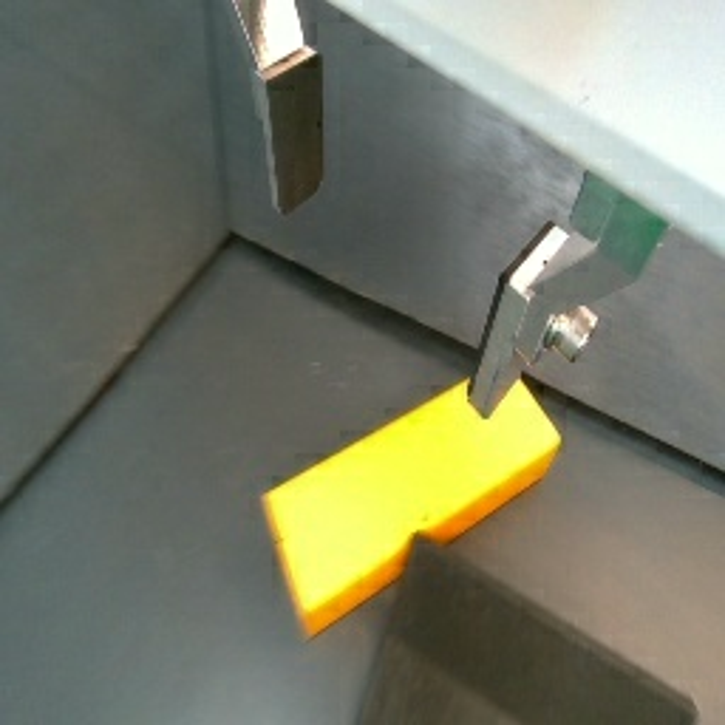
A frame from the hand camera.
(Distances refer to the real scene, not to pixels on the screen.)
point (x=349, y=196)–point (x=627, y=233) distance - 249 mm
depth at point (x=341, y=199) - 322 mm
point (x=117, y=344) range from camera - 286 mm
